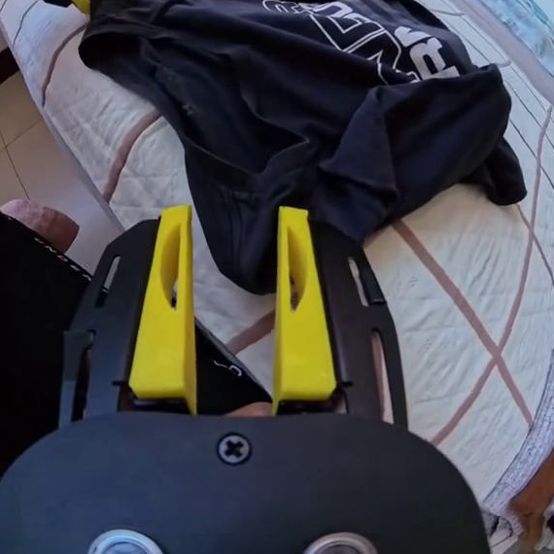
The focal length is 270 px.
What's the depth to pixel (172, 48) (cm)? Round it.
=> 17
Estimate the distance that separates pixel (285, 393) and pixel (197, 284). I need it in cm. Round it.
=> 16
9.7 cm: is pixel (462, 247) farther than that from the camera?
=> yes
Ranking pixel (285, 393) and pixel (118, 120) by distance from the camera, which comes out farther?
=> pixel (118, 120)
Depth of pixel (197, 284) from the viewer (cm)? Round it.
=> 21
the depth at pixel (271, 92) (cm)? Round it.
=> 18
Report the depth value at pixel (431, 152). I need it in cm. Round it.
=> 18
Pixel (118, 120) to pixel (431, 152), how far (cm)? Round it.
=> 26
